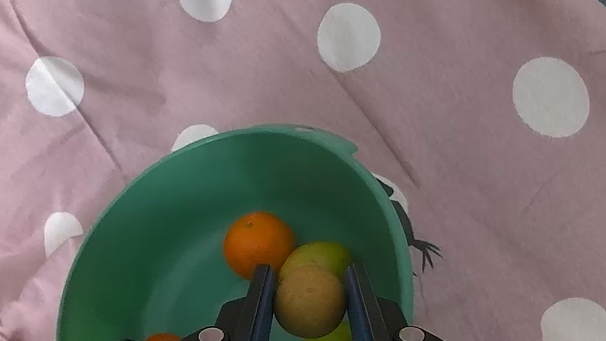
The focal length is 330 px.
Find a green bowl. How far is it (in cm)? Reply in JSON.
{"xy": [150, 269], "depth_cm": 22.0}
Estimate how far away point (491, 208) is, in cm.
21.7
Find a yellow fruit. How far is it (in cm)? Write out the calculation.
Position in the image: (311, 296)
Edge pixels: (284, 278), (335, 327)
Size in the image = √((335 - 284)² + (327 - 278)²) = 71 px
Real size ≈ 2.4 cm
Depth = focal length · real size / size in the image = 330 · 2.4 / 71 = 11.2 cm
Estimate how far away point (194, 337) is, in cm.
7.5
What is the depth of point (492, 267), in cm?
19.6
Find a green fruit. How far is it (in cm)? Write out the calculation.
Position in the image: (329, 255)
Edge pixels: (284, 262), (351, 259)
Size in the image = √((351 - 284)² + (262 - 259)²) = 67 px
Real size ≈ 3.8 cm
Depth = focal length · real size / size in the image = 330 · 3.8 / 67 = 18.7 cm
